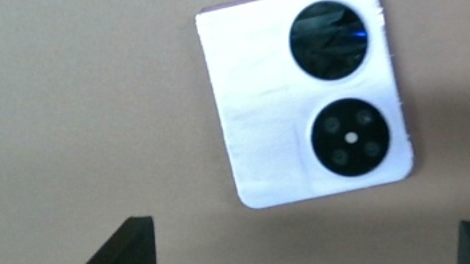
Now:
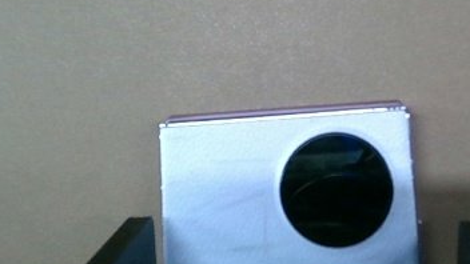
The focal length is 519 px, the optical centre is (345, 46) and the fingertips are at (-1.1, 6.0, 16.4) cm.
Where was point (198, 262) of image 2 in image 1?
[241, 104]
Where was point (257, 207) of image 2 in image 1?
[275, 61]
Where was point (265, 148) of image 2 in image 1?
[274, 19]
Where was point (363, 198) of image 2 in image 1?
[348, 43]
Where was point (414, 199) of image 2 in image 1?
[386, 43]
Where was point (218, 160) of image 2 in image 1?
[242, 33]
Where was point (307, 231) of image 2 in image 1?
[313, 71]
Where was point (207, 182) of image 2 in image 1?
[237, 49]
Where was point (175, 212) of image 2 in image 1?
[219, 74]
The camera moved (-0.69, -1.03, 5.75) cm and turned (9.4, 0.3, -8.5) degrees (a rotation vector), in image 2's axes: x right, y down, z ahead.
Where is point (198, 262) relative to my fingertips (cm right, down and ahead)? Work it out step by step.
In image 1: (241, 104)
Lens distortion: small
With the camera's turn undone = (241, 104) rotated by (-9.4, -0.3, 8.5) degrees = (221, 175)
Shift in y = 175 − 262 = -87 px
Pixels from centre = 175 − 46 = 129 px
Depth = (focal length × move down − pixels from centre × move ahead) / shift = (519 × (-1.03) − 129 × 5.75) / (-87) = (-534.57 − 741.75) / (-87) = -1276.32 / (-87) = 14.7 cm
Right of the camera = (x − centre x) × depth / focal length = (198 − 345) × 14.7 / 519 = -4.2 cm
Down from the camera = (y − centre y) × depth / focal length = (262 − 46) × 14.7 / 519 = 6.1 cm
Offset = (right, down, depth) − fingertips = (-4.2, 6.1, 14.7) − (-1.1, 6.0, 16.4) = (-3.1, 0.1, -1.7) cm
Between the fingers? maybe
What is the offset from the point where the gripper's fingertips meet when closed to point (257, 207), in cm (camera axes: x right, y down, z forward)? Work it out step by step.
In image 1: (275, 61)
Lens distortion: small
With the camera's turn undone = (275, 61) rotated by (-9.4, -0.3, 8.5) degrees = (263, 136)
Shift in y = 136 − 207 = -71 px
Pixels from centre = 136 − 46 = 90 px
Depth = (focal length × move down − pixels from centre × move ahead) / shift = (519 × (-1.03) − 90 × 5.75) / (-71) = (-534.57 − 517.5) / (-71) = -1052.07 / (-71) = 14.8 cm
Right of the camera = (x − centre x) × depth / focal length = (257 − 345) × 14.8 / 519 = -2.5 cm
Down from the camera = (y − centre y) × depth / focal length = (207 − 46) × 14.8 / 519 = 4.6 cm
Offset = (right, down, depth) − fingertips = (-2.5, 4.6, 14.8) − (-1.1, 6.0, 16.4) = (-1.4, -1.4, -1.6) cm
Between the fingers? maybe
